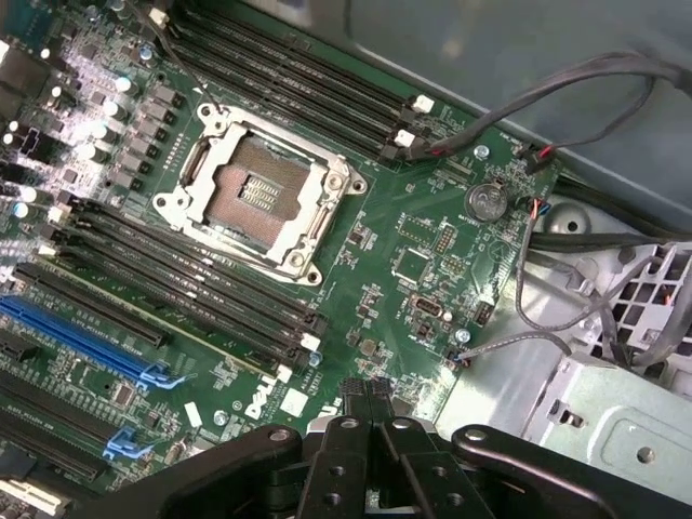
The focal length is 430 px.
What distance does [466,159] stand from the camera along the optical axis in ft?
0.770

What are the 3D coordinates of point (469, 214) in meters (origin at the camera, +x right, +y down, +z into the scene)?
(0.069, -0.028, 0.234)

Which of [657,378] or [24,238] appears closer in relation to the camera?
[657,378]

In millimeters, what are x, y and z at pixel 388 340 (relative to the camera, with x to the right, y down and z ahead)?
(24, 41, 235)

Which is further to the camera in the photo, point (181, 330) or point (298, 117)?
point (298, 117)

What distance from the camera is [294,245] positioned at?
0.752 ft

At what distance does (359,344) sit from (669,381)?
14.1cm

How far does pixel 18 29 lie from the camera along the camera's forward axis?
8.97 inches

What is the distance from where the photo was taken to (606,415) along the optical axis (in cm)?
15.2

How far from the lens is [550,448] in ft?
0.504

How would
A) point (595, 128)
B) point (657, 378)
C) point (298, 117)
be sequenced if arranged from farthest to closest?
point (298, 117), point (595, 128), point (657, 378)

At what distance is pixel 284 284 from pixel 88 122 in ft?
0.472

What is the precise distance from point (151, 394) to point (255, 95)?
175 mm

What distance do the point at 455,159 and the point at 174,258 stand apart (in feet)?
0.539

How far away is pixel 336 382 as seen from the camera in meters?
0.236

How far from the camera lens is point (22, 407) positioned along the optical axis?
0.238m

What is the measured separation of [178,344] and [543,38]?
0.739 ft

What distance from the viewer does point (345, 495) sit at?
0.074 metres

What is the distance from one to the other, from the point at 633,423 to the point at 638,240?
132mm

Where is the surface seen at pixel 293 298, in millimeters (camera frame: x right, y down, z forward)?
(-28, 19, 234)

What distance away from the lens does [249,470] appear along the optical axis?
0.295 ft

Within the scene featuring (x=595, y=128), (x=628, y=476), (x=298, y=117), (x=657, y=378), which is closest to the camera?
(x=628, y=476)

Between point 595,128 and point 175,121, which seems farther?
point 175,121
